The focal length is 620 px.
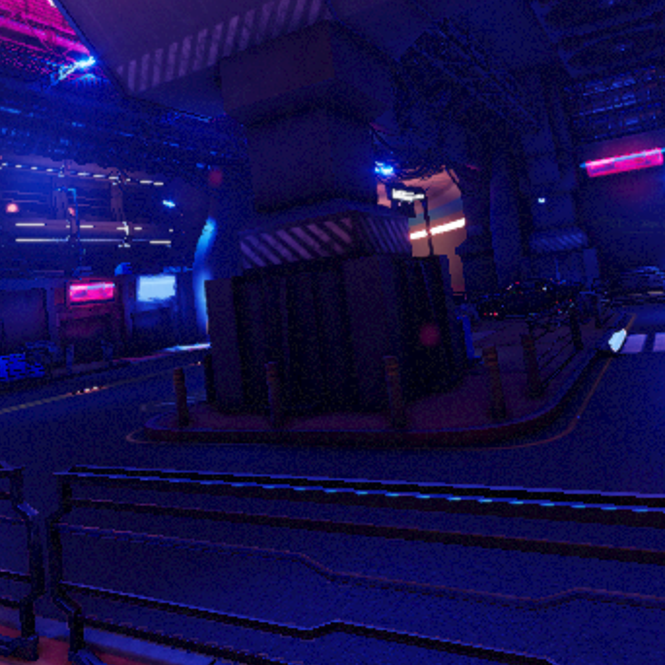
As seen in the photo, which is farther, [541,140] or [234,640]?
[541,140]

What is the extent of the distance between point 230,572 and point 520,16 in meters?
26.1

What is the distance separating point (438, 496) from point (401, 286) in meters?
9.63

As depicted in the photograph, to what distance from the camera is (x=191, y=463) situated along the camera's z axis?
387 inches

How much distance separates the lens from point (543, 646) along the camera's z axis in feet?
14.1

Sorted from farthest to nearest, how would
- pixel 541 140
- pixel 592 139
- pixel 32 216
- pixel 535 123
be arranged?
pixel 32 216
pixel 592 139
pixel 541 140
pixel 535 123

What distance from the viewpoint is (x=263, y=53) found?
39.9 feet

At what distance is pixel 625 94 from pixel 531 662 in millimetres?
37282

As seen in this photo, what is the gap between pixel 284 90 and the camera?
1204 centimetres

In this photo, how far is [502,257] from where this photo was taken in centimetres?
3595

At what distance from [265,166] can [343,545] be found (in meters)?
8.89

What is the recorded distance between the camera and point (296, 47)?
1180cm

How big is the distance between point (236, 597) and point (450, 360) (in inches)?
375

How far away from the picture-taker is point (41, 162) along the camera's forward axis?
3847 centimetres

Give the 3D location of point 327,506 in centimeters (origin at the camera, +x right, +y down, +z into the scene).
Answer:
(-7, 187, 727)

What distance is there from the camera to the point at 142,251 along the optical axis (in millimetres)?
47389

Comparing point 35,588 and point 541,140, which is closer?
point 35,588

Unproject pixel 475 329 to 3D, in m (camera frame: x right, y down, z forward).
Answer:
(5.54, -0.28, 24.84)

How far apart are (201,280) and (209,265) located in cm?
118

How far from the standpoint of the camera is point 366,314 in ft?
36.8

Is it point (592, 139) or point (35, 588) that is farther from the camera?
point (592, 139)

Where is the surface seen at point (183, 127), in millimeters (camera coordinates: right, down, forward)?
(-8270, -11445, 32868)

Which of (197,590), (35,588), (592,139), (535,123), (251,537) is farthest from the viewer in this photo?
(592,139)
